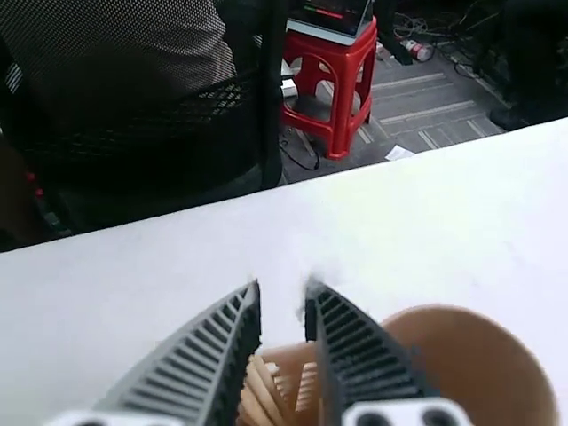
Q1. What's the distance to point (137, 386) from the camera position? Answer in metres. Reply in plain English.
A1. The depth is 0.087 m.

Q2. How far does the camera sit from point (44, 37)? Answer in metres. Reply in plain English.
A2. The camera is 0.567 m from point (44, 37).

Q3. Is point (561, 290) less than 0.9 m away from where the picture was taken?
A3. yes

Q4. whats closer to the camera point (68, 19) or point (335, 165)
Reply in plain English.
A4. The nearer one is point (68, 19).

